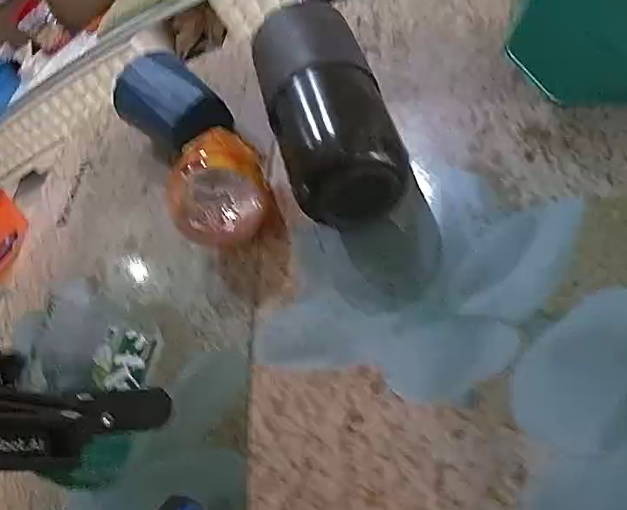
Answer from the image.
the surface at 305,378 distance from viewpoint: 29.3 cm
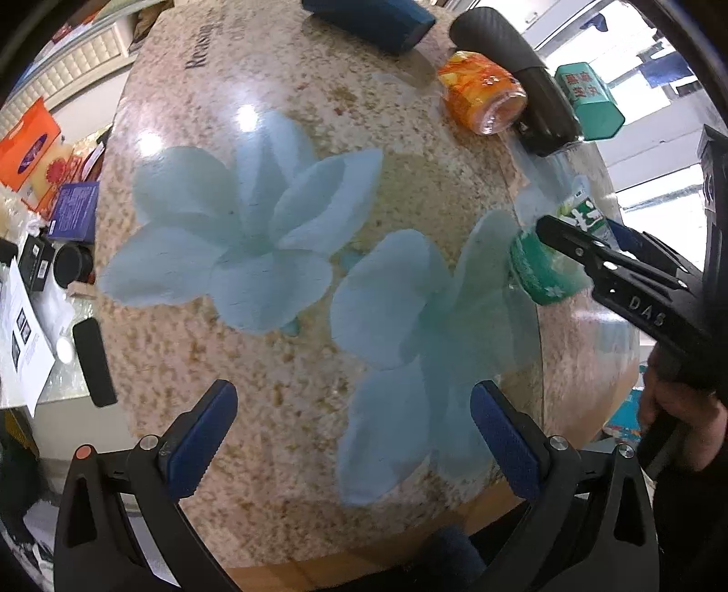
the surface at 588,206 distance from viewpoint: 11.9 cm
